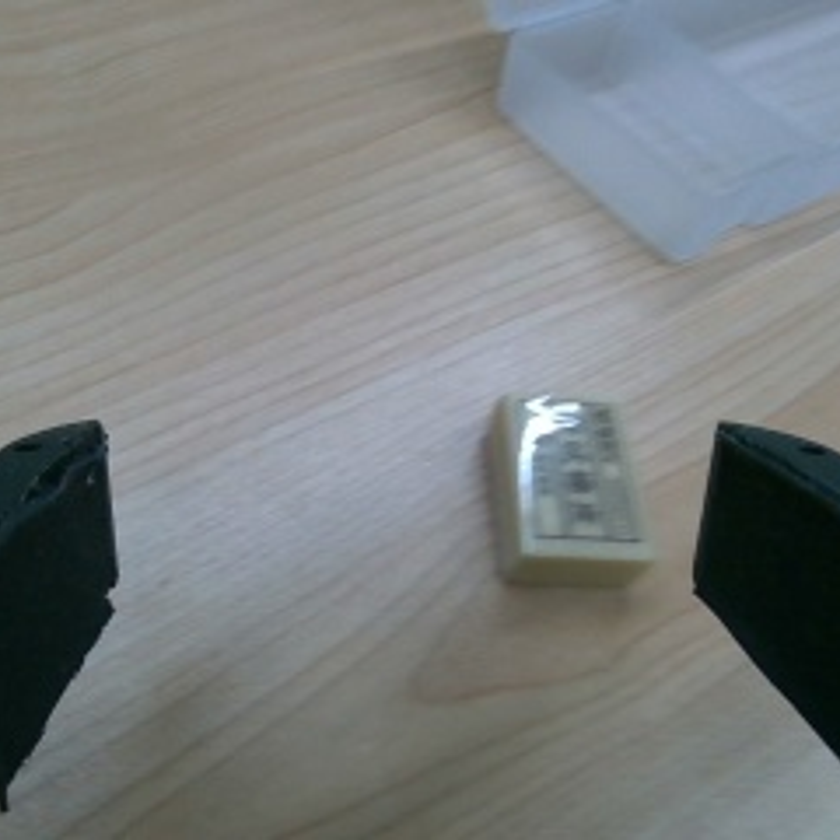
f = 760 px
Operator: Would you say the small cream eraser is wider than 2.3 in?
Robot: no
